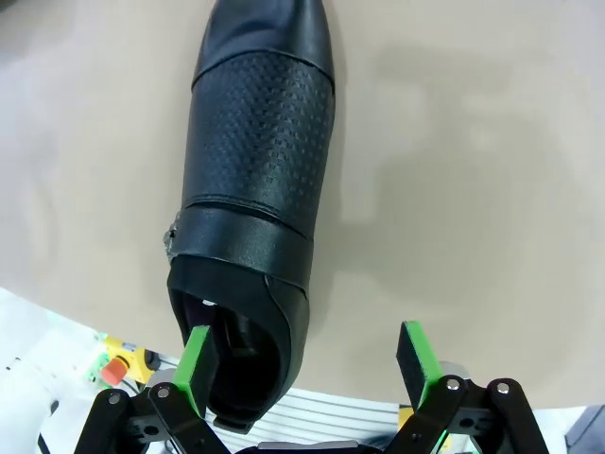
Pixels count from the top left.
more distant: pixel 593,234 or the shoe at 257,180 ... pixel 593,234
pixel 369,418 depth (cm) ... 48.6
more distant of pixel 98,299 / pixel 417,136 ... pixel 98,299
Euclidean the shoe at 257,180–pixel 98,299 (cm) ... 27.4
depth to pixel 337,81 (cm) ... 18.4
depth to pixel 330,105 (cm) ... 16.4
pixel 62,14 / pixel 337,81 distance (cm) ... 24.5
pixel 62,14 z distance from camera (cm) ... 19.6
